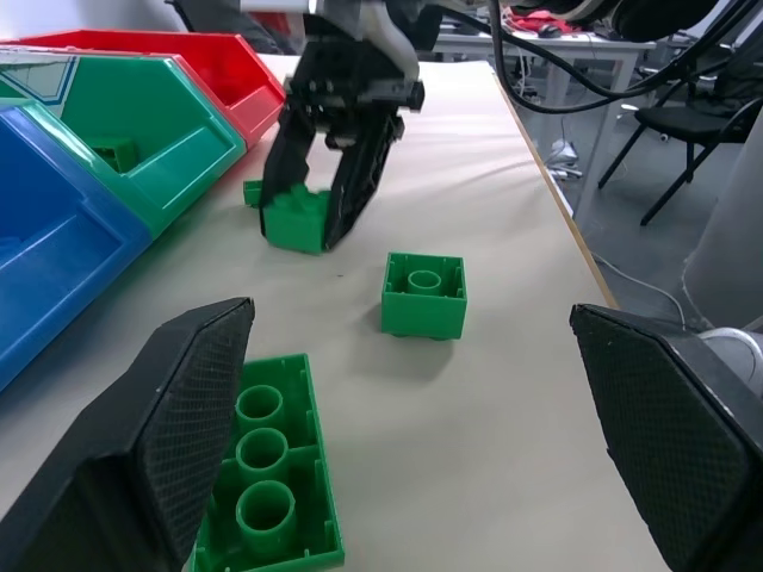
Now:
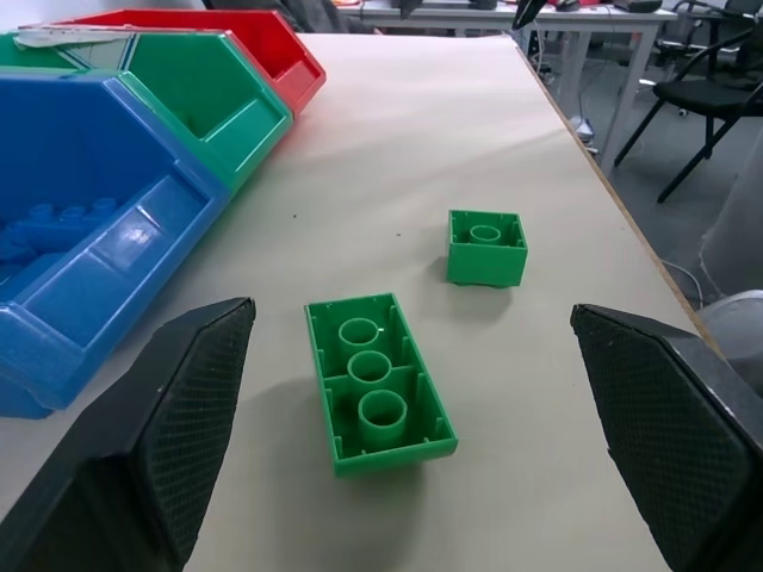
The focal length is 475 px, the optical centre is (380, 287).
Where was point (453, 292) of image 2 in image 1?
[390, 344]
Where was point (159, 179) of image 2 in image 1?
[64, 219]
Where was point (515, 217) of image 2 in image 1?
[459, 261]
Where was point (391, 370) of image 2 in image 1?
[287, 452]
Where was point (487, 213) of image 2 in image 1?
[429, 257]
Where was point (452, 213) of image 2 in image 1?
[391, 257]
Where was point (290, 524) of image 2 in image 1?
out of view
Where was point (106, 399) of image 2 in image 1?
on the gripper
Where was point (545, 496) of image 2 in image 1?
out of view
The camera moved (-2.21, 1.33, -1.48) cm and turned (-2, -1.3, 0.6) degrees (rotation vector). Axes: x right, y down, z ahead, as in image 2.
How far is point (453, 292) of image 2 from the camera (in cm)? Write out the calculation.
Match in image 1: (390, 344)
Lens distortion: small
Corrected for the turn = (390, 344) rotated by (2, 1.3, -0.6) degrees = (401, 327)
Parallax in x = 401 - 453 = -52 px
Pixels from centre = 401 - 380 = 21 px
Depth = (focal length * move right - pixels from centre * move ahead) / parallax = (475 * (-2.21) - 21 * (-1.48)) / (-52) = (-1049.75 - (-31.08)) / (-52) = -1018.67 / (-52) = 19.6 cm
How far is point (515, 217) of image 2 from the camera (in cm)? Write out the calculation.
Match in image 1: (459, 261)
Lens distortion: small
Corrected for the turn = (459, 261) rotated by (2, 1.3, -0.6) degrees = (470, 243)
Parallax in x = 470 - 515 = -45 px
Pixels from centre = 470 - 380 = 90 px
Depth = (focal length * move right - pixels from centre * move ahead) / parallax = (475 * (-2.21) - 90 * (-1.48)) / (-45) = (-1049.75 - (-133.2)) / (-45) = -916.55 / (-45) = 20.4 cm
